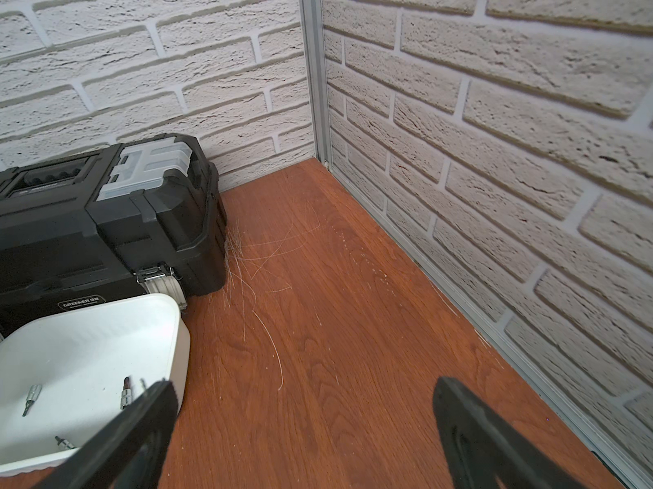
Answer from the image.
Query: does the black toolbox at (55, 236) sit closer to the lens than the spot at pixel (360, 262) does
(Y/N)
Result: Y.
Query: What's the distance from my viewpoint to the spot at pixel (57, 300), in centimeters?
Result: I'd say 34.2 cm.
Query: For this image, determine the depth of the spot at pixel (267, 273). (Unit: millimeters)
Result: Close to 446 mm.
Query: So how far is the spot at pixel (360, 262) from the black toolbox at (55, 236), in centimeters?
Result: The distance is about 39.6 cm.
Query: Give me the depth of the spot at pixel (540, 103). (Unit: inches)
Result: 9.7 in, roughly.
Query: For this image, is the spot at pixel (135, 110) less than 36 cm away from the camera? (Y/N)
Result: N.
